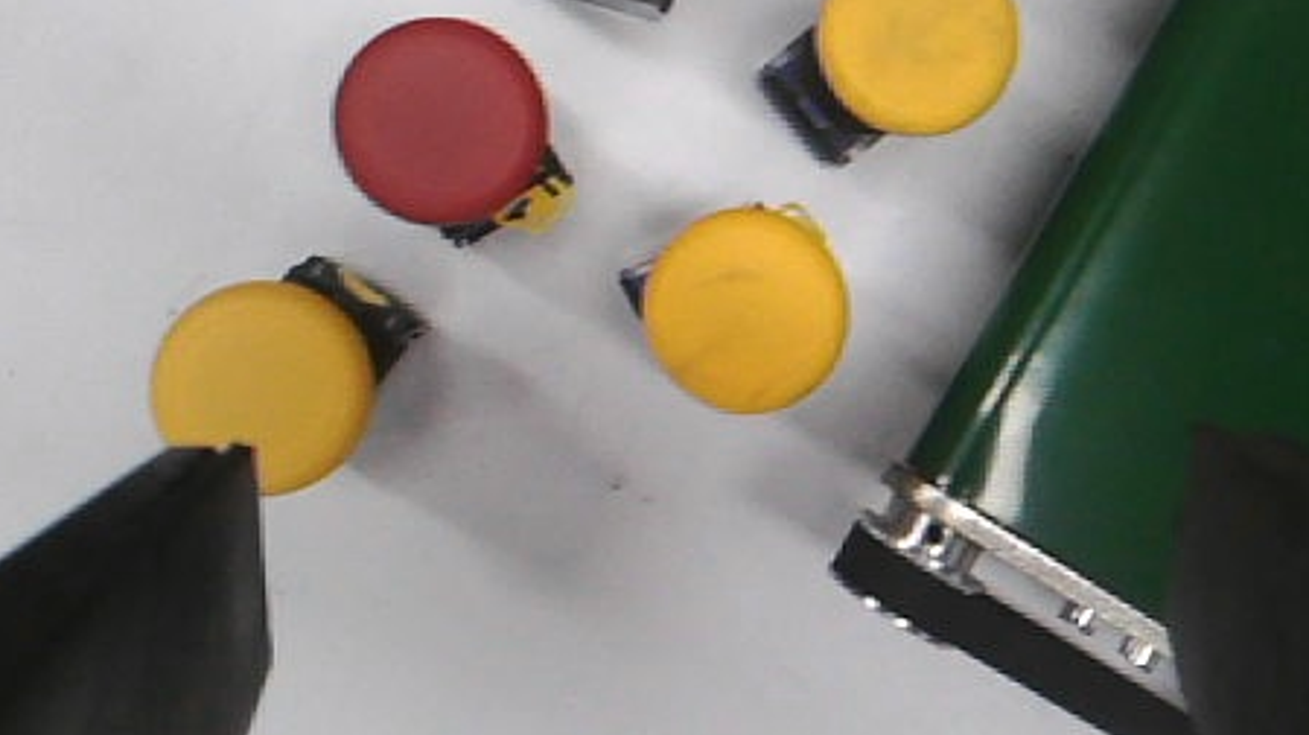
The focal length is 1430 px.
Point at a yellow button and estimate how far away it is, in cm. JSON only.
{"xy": [266, 368], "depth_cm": 25.2}
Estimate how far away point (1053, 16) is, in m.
0.340
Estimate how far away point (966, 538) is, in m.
0.266
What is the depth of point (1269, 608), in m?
0.099
